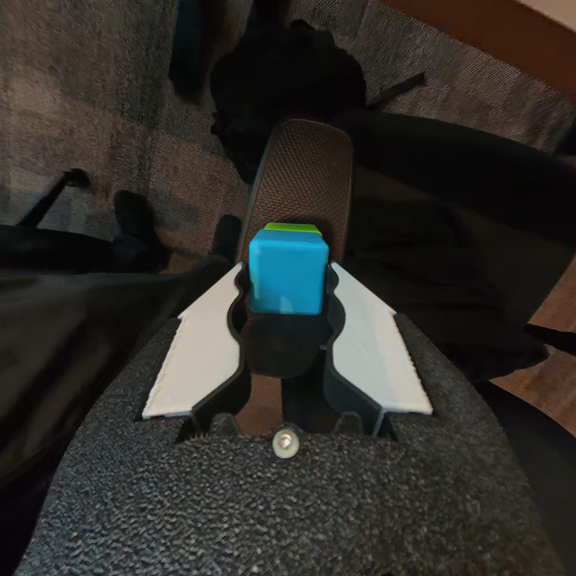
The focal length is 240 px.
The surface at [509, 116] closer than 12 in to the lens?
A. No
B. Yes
A. No
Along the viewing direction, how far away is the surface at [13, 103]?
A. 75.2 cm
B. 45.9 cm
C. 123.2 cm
A. 75.2 cm
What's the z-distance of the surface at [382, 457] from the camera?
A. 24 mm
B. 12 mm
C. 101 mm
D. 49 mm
D. 49 mm
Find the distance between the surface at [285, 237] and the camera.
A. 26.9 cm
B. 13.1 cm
B. 13.1 cm
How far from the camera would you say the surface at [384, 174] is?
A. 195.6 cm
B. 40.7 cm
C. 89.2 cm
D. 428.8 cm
B. 40.7 cm
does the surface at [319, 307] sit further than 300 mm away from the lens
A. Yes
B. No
B. No
